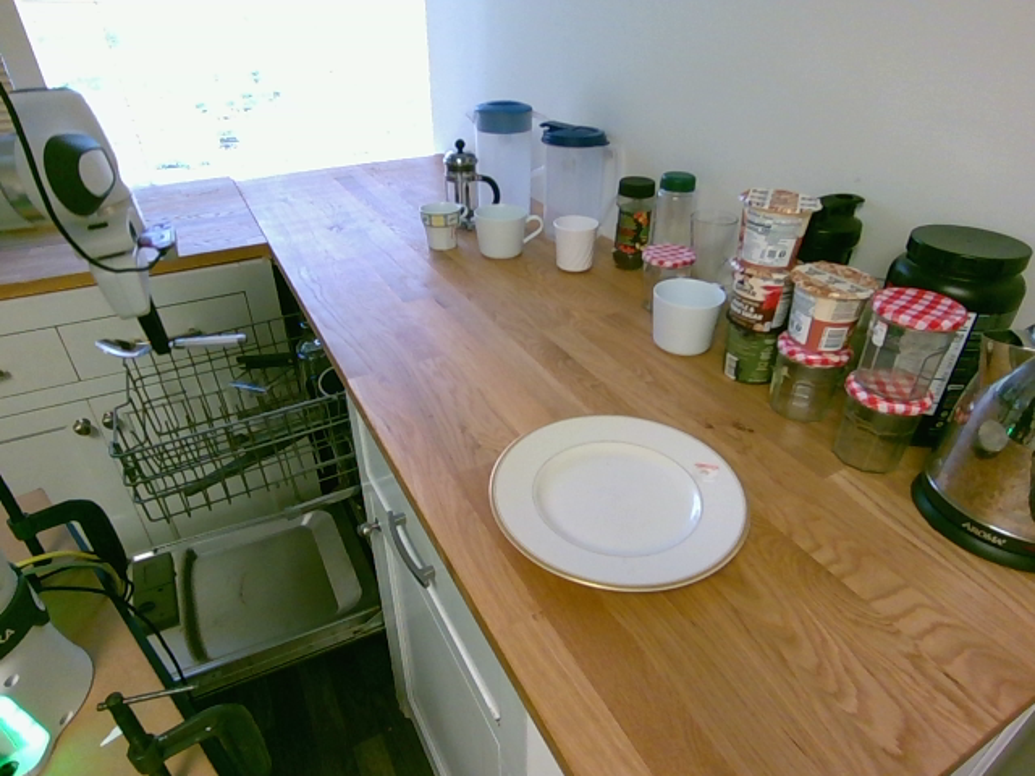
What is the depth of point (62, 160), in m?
0.656
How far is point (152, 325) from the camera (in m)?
0.873
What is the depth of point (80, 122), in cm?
71.3
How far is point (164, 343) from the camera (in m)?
0.898
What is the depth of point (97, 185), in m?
0.696
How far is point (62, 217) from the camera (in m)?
0.667
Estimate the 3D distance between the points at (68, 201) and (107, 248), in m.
0.092
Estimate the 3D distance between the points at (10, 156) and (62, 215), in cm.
7.2
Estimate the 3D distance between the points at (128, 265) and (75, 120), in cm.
16.7
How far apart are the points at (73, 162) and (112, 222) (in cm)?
11.4
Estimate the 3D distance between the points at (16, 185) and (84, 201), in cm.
5.8
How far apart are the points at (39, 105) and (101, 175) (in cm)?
9.2
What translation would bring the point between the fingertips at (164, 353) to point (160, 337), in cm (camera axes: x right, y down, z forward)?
1.0, -2.2, -2.7
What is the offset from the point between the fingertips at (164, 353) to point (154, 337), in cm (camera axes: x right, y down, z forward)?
0.4, -2.1, -3.1
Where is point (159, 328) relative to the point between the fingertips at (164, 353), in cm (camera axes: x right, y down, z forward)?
1.3, -3.2, -3.5
